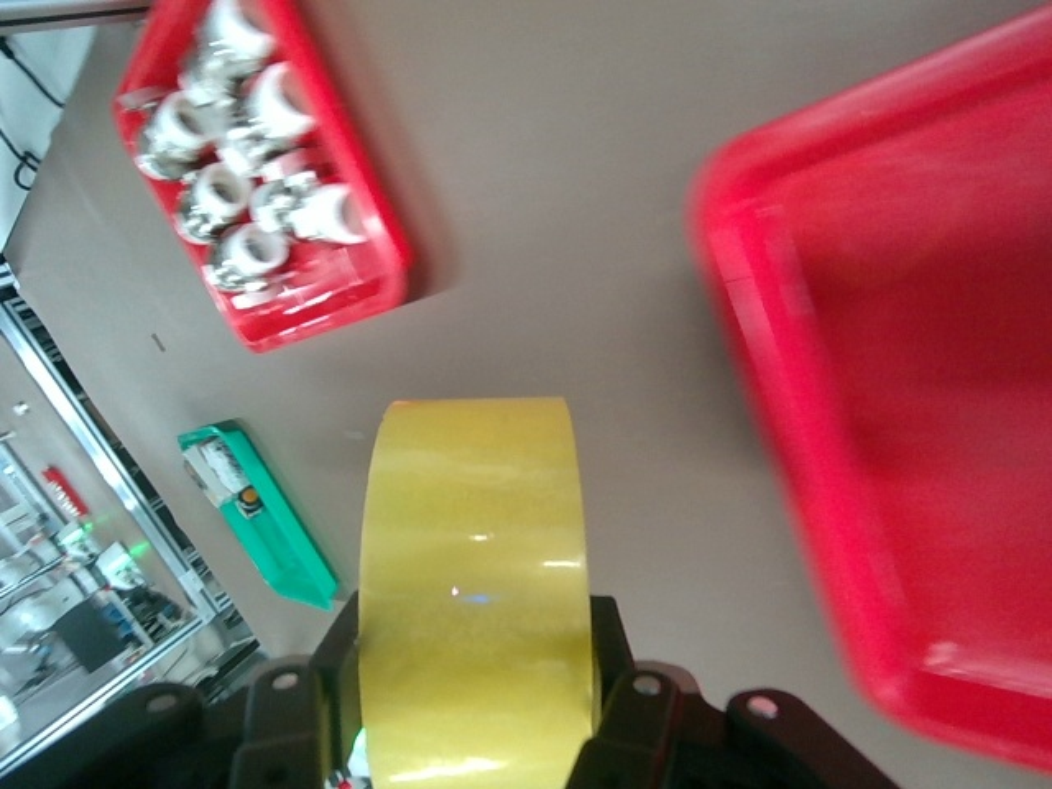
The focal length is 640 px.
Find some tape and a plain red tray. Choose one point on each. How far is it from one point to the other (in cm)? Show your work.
Tape: pixel (477, 673), depth: about 13.3 cm
Plain red tray: pixel (875, 226), depth: about 26.5 cm
Gap in the image plane: about 20.3 cm
Depth gap = 26.5 - 13.3 = 13.2 cm
Straight-line distance = sqrt(gap in the image plane^2 + depth gap^2) = sqrt(20.3^2 + 13.2^2) = 24.2 cm
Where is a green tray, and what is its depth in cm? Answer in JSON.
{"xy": [280, 546], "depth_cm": 101.9}
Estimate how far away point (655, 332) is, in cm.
36.7
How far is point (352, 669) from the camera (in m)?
0.13
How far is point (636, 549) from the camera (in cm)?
47.7
